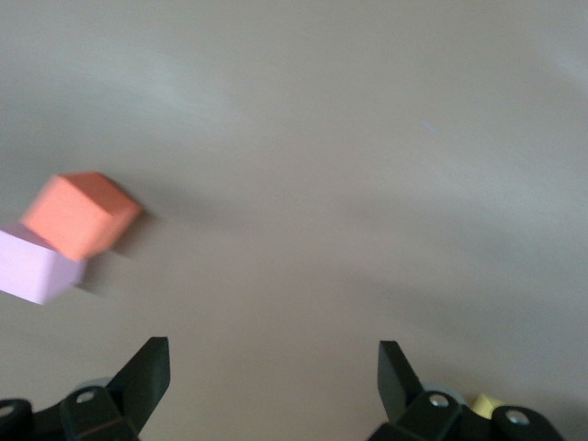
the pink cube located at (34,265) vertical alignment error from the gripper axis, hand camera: 0.8 cm up
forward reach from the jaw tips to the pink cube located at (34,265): 17.7 cm
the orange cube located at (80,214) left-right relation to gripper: Left
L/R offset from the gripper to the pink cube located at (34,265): 24.3 cm left
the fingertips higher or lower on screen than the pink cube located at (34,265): Lower
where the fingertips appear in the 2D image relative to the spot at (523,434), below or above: Above
